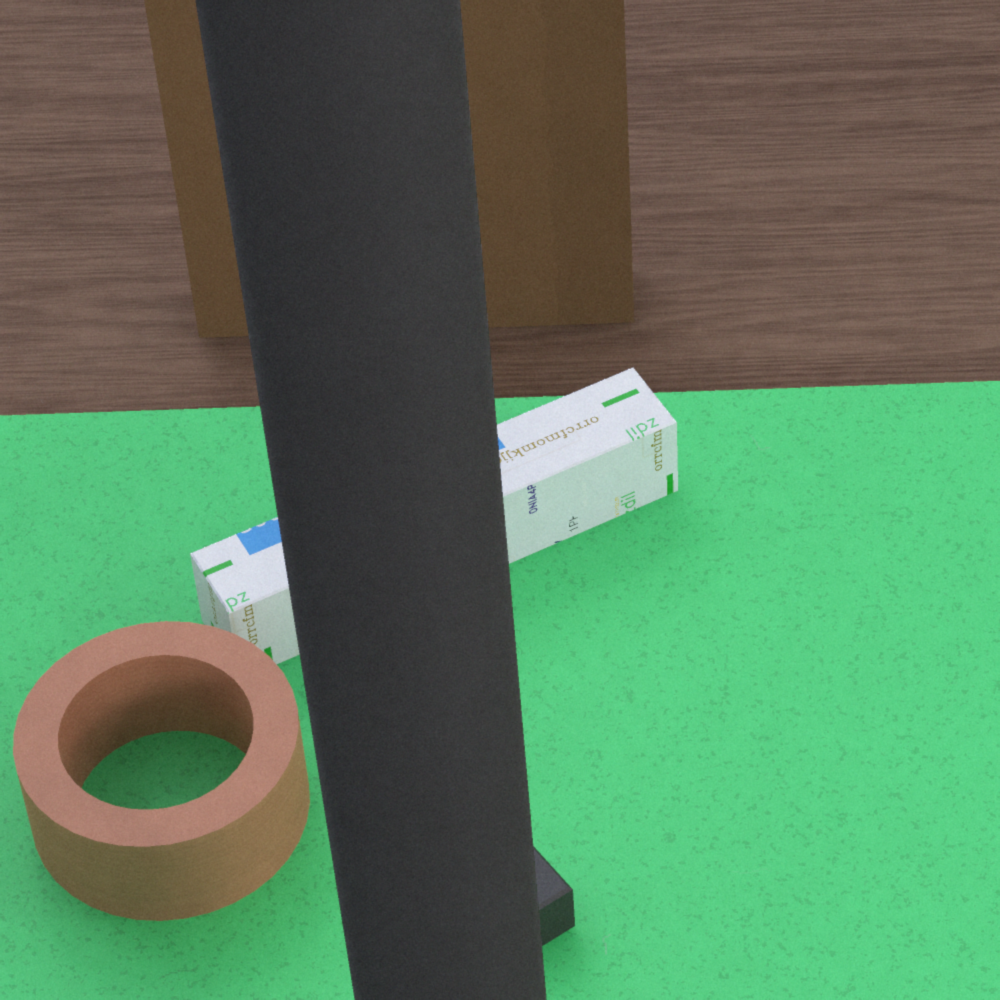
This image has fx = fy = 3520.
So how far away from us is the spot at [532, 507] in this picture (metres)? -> 1.45 m
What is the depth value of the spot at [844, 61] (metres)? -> 3.05 m
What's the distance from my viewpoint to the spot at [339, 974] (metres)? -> 1.34 m
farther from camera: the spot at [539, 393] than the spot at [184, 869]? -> Yes
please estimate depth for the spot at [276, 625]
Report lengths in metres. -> 1.42 m
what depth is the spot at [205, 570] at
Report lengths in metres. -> 1.42 m
